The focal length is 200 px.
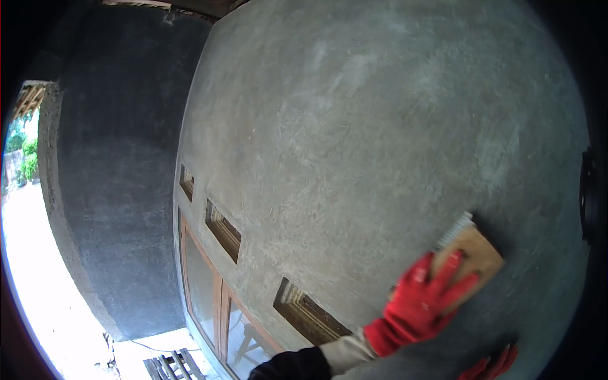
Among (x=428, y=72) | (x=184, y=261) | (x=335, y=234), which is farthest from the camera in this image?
(x=184, y=261)

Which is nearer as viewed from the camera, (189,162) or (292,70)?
(292,70)

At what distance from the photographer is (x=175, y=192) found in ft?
3.87

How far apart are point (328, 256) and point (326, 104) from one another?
31.2cm

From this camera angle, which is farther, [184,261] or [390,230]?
[184,261]

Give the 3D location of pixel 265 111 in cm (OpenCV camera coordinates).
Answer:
(-9.2, -23.2, 49.2)

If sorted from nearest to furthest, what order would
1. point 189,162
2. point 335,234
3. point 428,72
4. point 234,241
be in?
point 428,72
point 335,234
point 234,241
point 189,162

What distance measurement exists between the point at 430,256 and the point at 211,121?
85.0 cm

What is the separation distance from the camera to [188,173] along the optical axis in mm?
1113

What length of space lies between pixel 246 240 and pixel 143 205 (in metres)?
1.07

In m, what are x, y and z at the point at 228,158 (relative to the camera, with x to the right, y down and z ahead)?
(-0.238, -0.128, 0.625)

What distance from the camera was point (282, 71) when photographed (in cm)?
44.3

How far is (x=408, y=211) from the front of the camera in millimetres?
274

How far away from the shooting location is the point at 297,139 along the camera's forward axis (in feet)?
1.38

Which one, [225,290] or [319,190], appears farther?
[225,290]

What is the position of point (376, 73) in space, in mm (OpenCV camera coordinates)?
(144, -225, 286)

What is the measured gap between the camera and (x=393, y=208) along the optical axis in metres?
0.29

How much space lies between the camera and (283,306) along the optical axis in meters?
0.53

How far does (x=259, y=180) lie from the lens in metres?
0.52

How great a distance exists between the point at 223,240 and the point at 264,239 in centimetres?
31.9

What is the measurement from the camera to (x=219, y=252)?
0.72m

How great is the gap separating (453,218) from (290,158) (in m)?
0.35

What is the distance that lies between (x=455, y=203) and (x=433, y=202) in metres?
0.04
